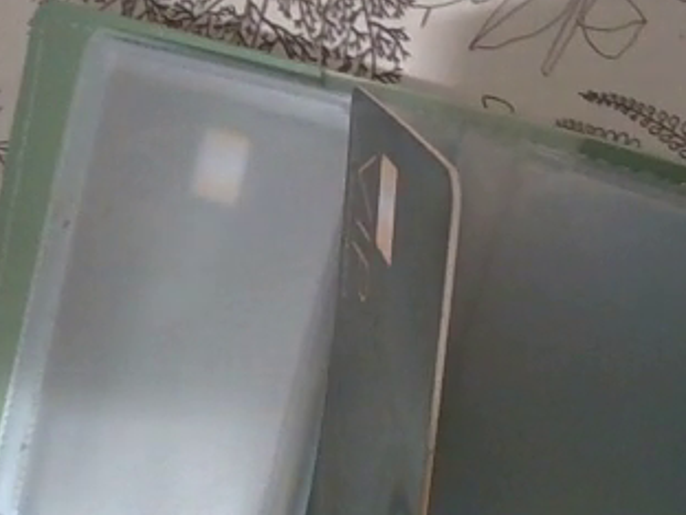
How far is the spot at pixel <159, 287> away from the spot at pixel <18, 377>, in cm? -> around 3.9 cm
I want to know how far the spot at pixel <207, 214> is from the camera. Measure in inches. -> around 6.1 in
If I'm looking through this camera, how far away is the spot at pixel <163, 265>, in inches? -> around 6.3 in
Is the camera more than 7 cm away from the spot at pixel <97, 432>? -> yes
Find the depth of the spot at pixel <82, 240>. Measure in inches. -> around 6.6 in
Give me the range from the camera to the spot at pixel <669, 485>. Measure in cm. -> around 11.8 cm
